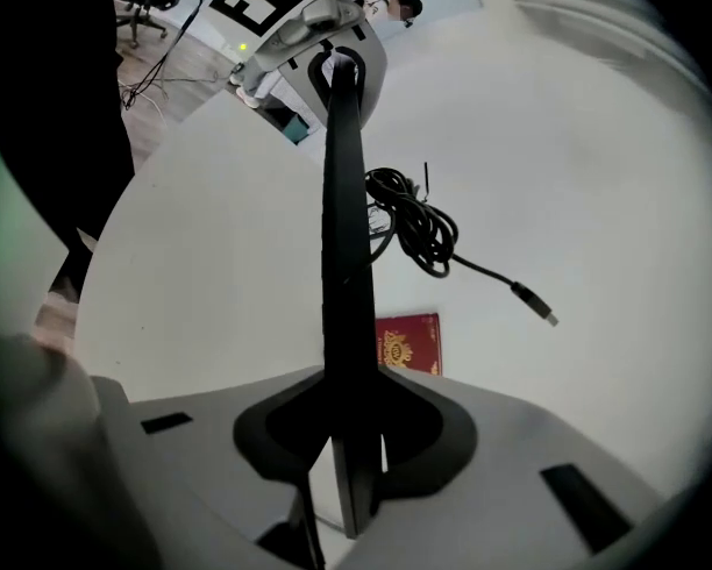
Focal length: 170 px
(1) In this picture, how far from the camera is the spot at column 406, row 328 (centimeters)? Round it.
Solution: In this image, the depth of the spot at column 406, row 328 is roughly 42cm.
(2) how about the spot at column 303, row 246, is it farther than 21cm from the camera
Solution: Yes
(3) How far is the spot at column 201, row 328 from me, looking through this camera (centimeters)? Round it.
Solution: The camera sees the spot at column 201, row 328 at a depth of 23cm.
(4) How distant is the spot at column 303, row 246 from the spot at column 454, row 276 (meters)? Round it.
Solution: The vector from the spot at column 454, row 276 to the spot at column 303, row 246 has a length of 0.41m.
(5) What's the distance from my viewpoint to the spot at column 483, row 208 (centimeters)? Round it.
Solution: In camera coordinates, the spot at column 483, row 208 has a depth of 42cm.
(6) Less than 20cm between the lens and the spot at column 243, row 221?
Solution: No
